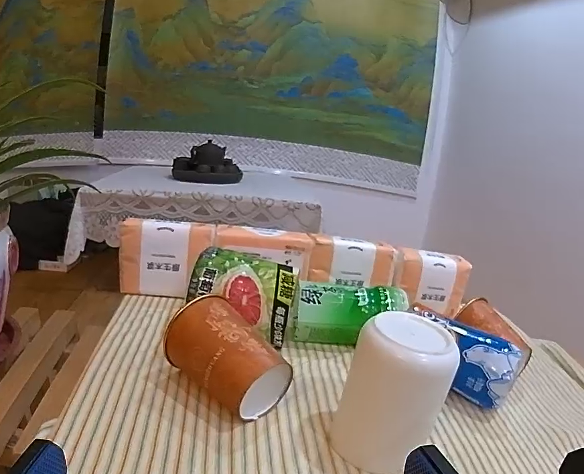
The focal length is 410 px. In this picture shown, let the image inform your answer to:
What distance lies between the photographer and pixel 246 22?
168.3 centimetres

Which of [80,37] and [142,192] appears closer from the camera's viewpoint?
[142,192]

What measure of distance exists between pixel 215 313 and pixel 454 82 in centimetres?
195.5

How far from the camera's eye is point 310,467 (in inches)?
9.88

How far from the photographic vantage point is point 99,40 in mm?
1581

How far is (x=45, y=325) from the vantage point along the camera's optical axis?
41.3 cm

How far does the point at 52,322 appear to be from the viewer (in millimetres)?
423

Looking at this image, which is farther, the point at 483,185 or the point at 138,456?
the point at 483,185

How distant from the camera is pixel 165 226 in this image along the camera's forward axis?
468 mm

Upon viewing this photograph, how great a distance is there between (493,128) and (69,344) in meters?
1.680

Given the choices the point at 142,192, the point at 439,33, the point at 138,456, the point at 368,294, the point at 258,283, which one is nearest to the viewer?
the point at 138,456

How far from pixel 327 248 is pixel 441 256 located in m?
0.170

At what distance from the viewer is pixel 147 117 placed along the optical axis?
172.7cm

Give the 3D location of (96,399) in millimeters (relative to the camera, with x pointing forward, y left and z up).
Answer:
(277, 152, -123)

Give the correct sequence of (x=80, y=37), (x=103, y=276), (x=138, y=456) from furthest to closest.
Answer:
1. (x=80, y=37)
2. (x=103, y=276)
3. (x=138, y=456)

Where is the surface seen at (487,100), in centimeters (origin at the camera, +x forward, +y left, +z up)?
(158.2, -84.6, 62.0)

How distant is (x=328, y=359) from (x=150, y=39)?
1.734 meters

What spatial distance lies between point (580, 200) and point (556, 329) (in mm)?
405

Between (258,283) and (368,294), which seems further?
(368,294)

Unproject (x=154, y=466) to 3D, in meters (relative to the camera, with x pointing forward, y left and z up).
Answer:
(0.224, 0.087, -0.147)

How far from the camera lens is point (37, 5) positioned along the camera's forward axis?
1.464m

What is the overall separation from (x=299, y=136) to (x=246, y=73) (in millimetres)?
373

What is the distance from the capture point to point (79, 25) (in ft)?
5.060
